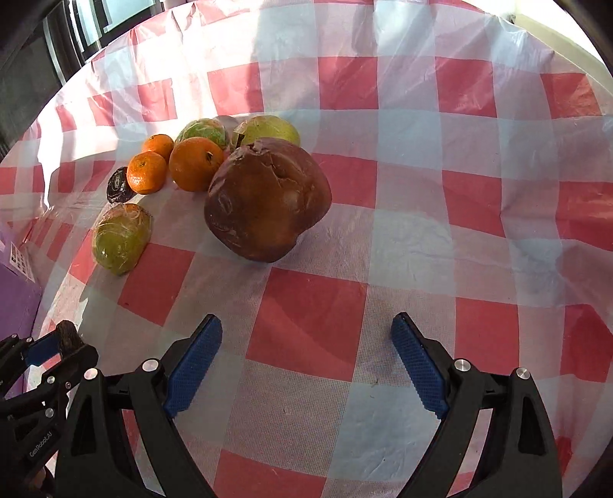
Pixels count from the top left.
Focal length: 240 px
Which of these is closer to the viewer: the point at 415,344 or the point at 284,99?
The point at 415,344

Q: distance between the point at 336,192 and the point at 463,237?
3.9 inches

Where along the depth axis is the point at 212,338, counting from the camera?
4.0 inches

Camera distance of the point at 336,192?
6.5 inches

Guess how far the point at 463,237 is from the lens.
5.6 inches

Which has the larger distance to the camera, the point at 482,158 or the point at 308,340?
The point at 482,158

